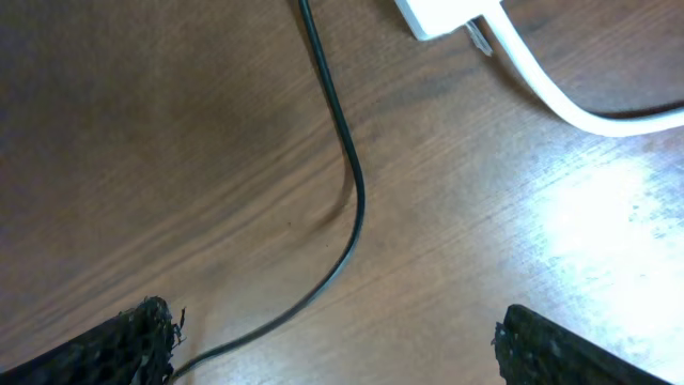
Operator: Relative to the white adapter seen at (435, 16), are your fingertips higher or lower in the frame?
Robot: lower
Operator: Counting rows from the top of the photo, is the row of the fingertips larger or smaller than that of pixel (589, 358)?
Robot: smaller
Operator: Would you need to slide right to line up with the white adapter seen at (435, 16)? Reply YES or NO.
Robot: YES
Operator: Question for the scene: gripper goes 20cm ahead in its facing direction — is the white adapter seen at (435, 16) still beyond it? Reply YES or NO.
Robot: NO
